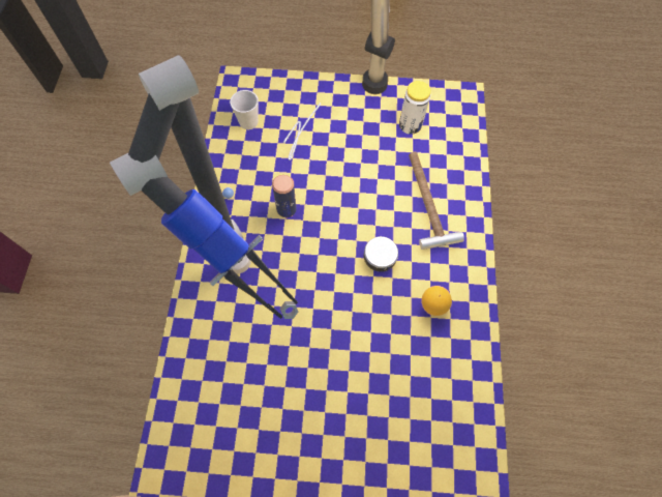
Q1. i need the depth for the can @ (x=381, y=254)
(in meters) A rough figure will do.
A1. 1.3

Q2. What's the as-the-crow-flies distance from the hammer @ (x=431, y=211) to the jar @ (x=415, y=107)? (in meters) A rough figure will do.
A2. 0.3

Q3. Looking at this photo, what's the depth of the hammer @ (x=431, y=211)? (in meters) A rough figure will do.
A3. 1.3

Q4. Looking at this photo, what's the depth of the jar @ (x=415, y=107)? (in meters) A rough figure will do.
A4. 1.3

Q5. distance camera pixel (x=248, y=127)
(in meters) A rough figure will do.
A5. 1.4

Q6. Which is further off, pixel (x=220, y=471) or pixel (x=325, y=266)?
A6. pixel (x=325, y=266)

Q7. Compare the depth of pixel (x=205, y=99) and pixel (x=362, y=198); which is closer to the camera?
A7. pixel (x=362, y=198)

